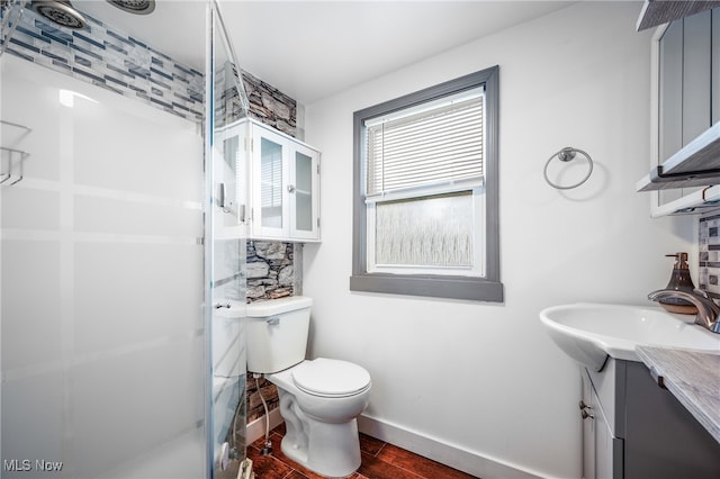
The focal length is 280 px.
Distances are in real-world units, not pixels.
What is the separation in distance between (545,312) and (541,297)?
31cm

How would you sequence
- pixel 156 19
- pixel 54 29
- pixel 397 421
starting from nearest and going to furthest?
1. pixel 54 29
2. pixel 156 19
3. pixel 397 421

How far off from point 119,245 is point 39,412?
2.10 ft

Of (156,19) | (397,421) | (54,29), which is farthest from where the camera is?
(397,421)

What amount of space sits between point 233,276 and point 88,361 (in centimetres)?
63

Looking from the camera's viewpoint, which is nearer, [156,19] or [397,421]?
[156,19]

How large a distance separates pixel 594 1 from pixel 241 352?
2.28 m

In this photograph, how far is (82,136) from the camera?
1.12 meters

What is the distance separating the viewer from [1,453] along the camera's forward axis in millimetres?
947

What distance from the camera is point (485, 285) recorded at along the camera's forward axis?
4.64 feet

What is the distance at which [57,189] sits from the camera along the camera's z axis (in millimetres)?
1059

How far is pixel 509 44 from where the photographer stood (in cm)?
141

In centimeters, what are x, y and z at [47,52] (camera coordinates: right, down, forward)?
(-114, -68, 103)

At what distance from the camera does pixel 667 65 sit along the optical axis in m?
1.05

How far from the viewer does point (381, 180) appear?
1834 mm

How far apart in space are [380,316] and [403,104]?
1.30 meters

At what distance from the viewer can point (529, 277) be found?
1.34 m

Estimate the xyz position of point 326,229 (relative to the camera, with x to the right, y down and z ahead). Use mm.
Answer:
(-232, -67, 1980)

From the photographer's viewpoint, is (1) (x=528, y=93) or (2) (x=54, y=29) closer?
(2) (x=54, y=29)

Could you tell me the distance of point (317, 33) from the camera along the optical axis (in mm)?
1431

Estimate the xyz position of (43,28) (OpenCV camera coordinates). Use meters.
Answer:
(-1.12, -0.75, 1.00)

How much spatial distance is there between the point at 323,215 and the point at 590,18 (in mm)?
1678
